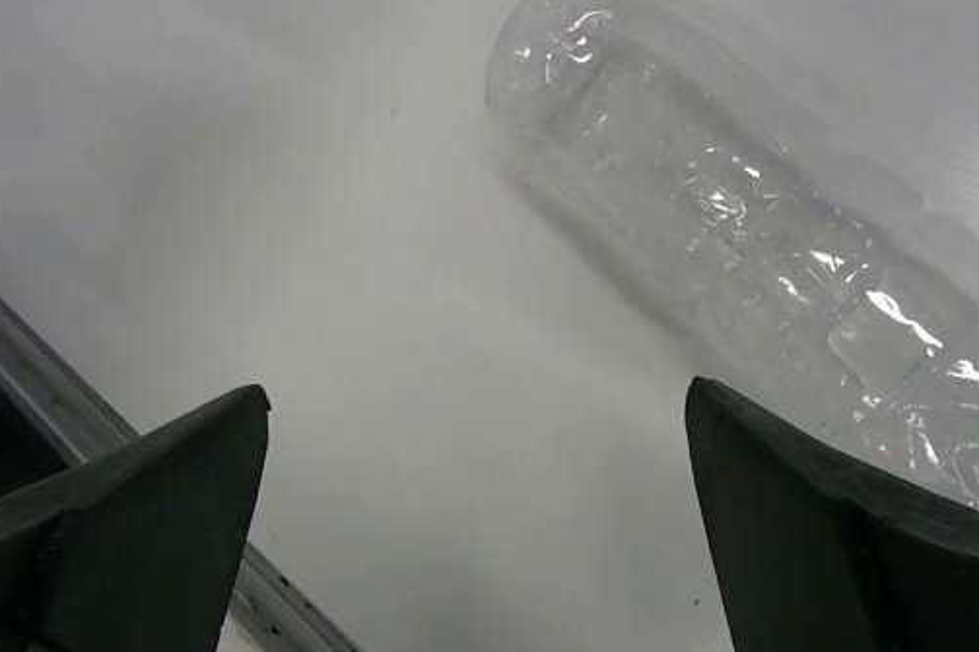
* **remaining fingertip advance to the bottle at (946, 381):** 3.2cm.
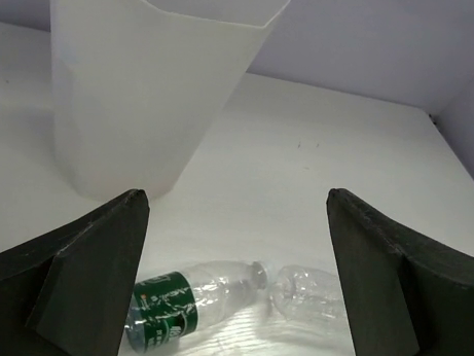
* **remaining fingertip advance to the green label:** 4.8cm.
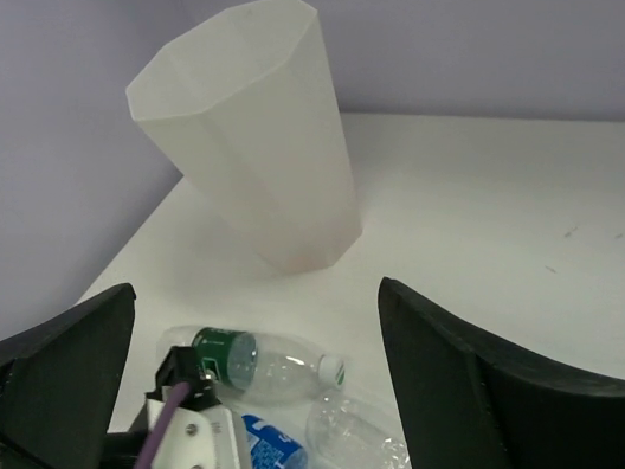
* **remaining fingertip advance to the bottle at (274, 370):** 12.6cm.
